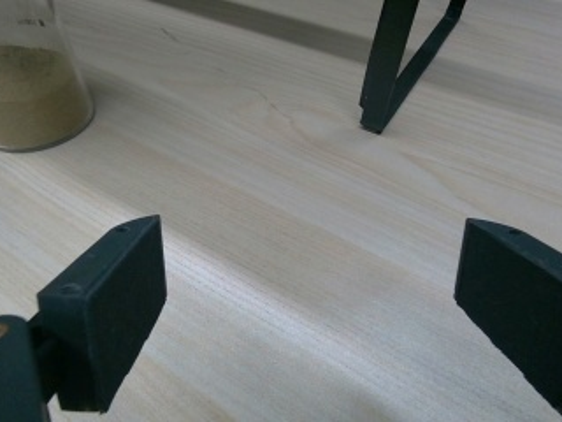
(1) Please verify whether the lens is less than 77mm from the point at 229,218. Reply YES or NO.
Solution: NO.
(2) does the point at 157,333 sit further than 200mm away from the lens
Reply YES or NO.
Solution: NO.
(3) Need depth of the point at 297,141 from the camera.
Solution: 123mm.
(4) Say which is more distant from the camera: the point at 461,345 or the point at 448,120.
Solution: The point at 448,120.
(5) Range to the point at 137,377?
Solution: 72mm.
